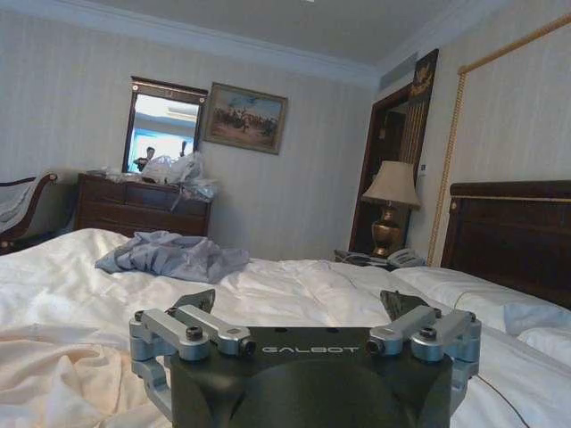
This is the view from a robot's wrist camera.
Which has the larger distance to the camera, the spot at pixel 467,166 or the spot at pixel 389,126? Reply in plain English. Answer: Probably the spot at pixel 389,126.
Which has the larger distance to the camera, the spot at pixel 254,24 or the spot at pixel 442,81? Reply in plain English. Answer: Probably the spot at pixel 254,24.
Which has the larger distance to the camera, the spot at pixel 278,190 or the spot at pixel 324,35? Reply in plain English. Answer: Probably the spot at pixel 278,190.
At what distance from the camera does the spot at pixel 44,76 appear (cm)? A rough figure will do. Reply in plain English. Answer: Maybe 335 centimeters.
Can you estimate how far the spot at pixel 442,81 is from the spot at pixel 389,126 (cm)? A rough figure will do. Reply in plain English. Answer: Close to 116 centimeters.
